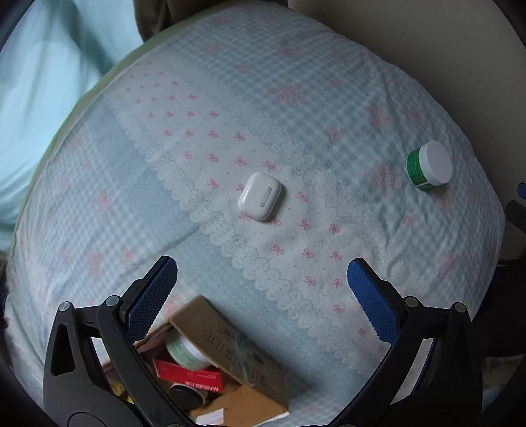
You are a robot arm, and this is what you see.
I'd like to know the width of the white earbud case. Answer in a sentence.
Answer:
To fit around the white earbud case, the fingers should spread 4.6cm.
What's the range from the camera to the cardboard box? Answer in a sentence.
Answer:
The distance between the lens and the cardboard box is 19.1cm.
Checking: how far is the bedsheet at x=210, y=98 from the green jar at x=427, y=163? Answer in a sentence.
Answer:
The vector from the bedsheet to the green jar has a length of 35.3cm.
Of the two, the bedsheet and the green jar, which one is farther back? Answer in a sentence.
Answer:
Of the bedsheet and the green jar, the one with the larger depth is the bedsheet.
